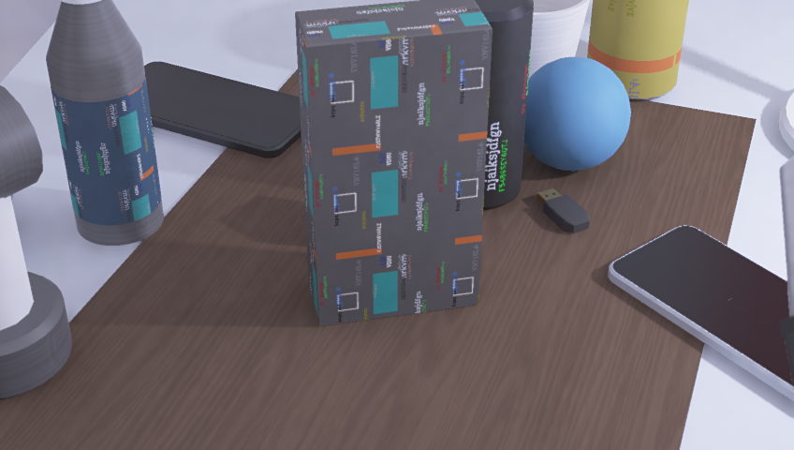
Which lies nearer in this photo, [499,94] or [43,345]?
[43,345]

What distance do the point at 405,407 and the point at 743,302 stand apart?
0.201 metres

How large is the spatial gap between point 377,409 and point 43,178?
12.06 inches

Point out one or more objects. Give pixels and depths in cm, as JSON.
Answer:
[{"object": "ball", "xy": [575, 113], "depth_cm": 74.5}, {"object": "phone", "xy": [222, 110], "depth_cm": 84.1}]

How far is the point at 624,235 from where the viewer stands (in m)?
0.735

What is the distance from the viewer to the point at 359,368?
25.09 inches

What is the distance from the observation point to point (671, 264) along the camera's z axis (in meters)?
0.698

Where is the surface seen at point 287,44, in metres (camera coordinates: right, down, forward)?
(-0.085, -0.140, 0.944)

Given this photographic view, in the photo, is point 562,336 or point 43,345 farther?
point 562,336

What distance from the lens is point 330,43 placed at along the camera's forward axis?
56.9 cm

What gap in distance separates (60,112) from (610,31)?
37.9 cm

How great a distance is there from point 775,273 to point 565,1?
0.257 metres

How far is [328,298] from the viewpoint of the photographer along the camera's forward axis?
25.76 inches

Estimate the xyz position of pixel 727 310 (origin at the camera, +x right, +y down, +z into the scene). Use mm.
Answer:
(180, 47, 664)

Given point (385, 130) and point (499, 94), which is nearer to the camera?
point (385, 130)

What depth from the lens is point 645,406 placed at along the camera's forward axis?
615mm

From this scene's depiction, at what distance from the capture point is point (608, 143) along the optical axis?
758 mm

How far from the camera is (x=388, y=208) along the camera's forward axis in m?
0.629
